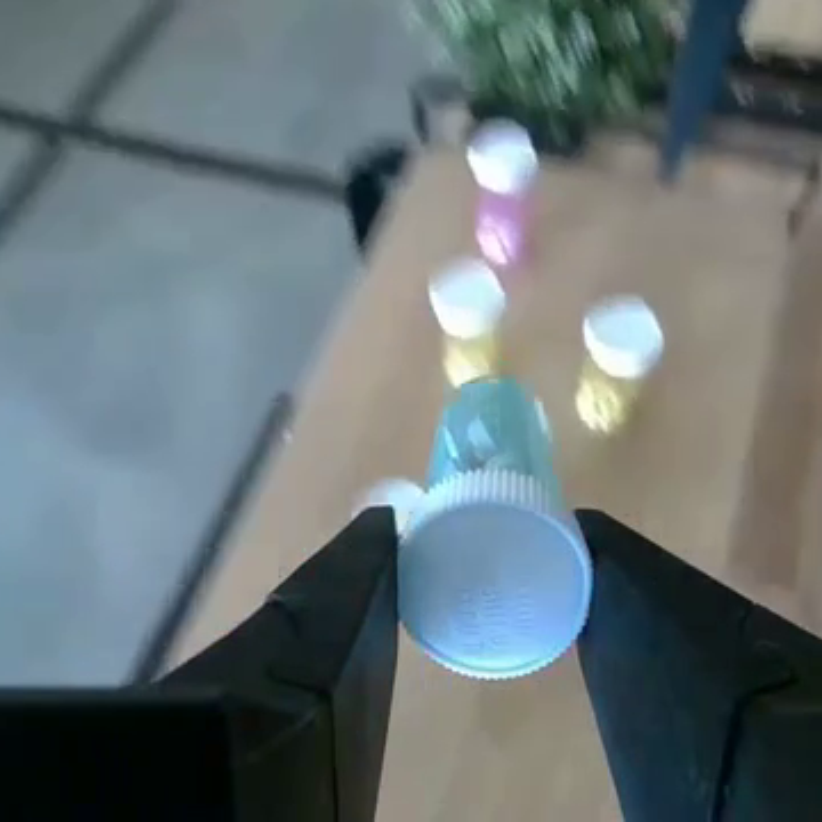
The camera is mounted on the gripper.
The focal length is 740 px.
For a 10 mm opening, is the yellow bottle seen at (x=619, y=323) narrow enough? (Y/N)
N

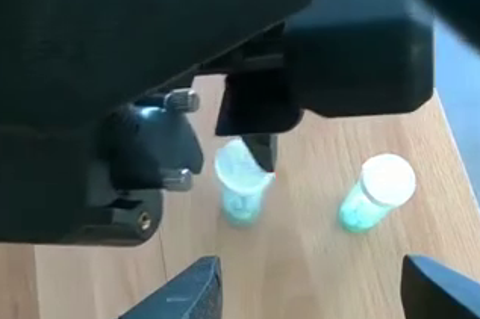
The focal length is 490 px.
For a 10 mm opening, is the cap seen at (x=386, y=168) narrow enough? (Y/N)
N

